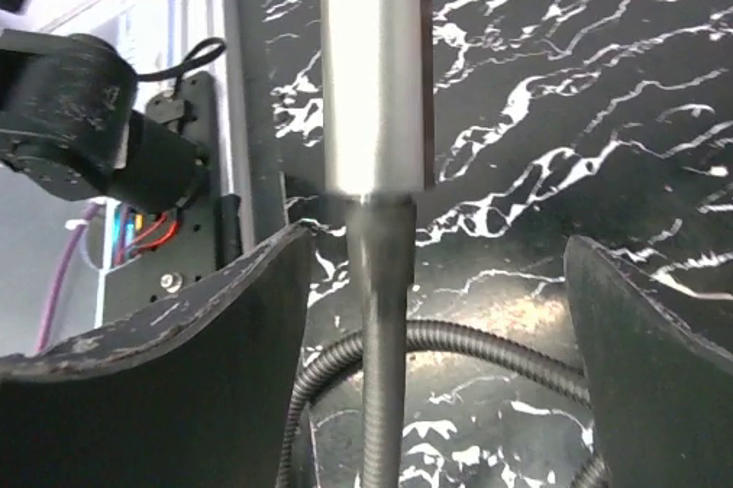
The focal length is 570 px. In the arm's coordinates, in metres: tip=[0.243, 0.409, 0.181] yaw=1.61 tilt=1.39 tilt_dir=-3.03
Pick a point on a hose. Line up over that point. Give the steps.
Hose: at (428, 336)
Where the gripper would land: (561, 358)
Gap right in the image ≈ -0.071 m
Gap up in the image ≈ 0.017 m
Image right, in the arm's axes = (cos(yaw), sin(yaw)) = (cos(1.61), sin(1.61)) = (-0.039, 0.999)
Image up, in the arm's axes = (-sin(yaw), cos(yaw)) = (-0.999, -0.039)
Move = gap right · image right + gap up · image up = -0.071 · (-0.039, 0.999) + 0.017 · (-0.999, -0.039) = (-0.014, -0.072) m
New position = tip + move = (0.243, 0.409) + (-0.014, -0.072) = (0.229, 0.337) m
Distance to move = √((-0.014)² + (-0.072)²) = 0.073 m
Lined up to begin with (within 0.02 m)? 0.073 ≥ 0.02, so no
